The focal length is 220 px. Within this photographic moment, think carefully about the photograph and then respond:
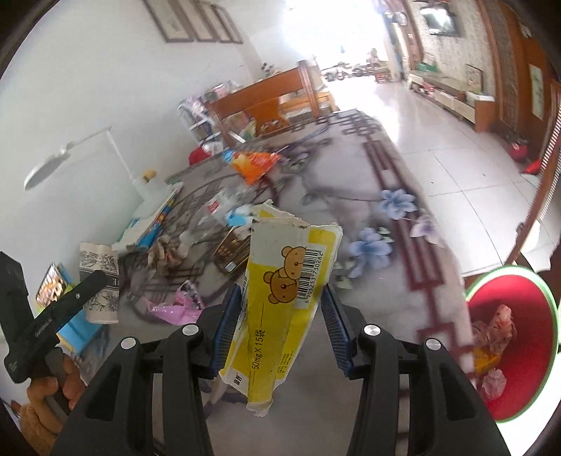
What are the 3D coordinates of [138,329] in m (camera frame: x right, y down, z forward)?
(-0.272, 0.176, 0.319)

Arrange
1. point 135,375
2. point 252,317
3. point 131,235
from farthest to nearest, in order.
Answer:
point 131,235 → point 252,317 → point 135,375

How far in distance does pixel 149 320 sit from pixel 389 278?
0.392 m

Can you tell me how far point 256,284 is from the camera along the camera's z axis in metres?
0.092

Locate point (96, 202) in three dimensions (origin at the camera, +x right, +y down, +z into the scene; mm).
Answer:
(-680, -127, 572)

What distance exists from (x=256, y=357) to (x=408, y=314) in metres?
0.166

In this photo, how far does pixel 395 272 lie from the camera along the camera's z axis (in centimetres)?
21.7

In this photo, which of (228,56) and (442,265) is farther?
(228,56)

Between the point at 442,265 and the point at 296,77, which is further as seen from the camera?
the point at 296,77

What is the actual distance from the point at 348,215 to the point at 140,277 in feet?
1.545

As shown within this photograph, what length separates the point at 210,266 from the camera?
0.351 m

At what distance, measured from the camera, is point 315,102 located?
2.079 feet

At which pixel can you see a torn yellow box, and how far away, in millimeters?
(281,291), 91 millimeters

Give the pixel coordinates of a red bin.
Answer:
[522,316]

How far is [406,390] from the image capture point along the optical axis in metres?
0.130

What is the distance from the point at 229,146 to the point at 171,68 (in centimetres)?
90.2

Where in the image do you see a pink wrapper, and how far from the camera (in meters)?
(175, 309), 0.272 meters

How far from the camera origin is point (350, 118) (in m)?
0.551

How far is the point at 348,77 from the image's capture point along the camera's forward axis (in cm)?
380.0

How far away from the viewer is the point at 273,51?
255.6 cm
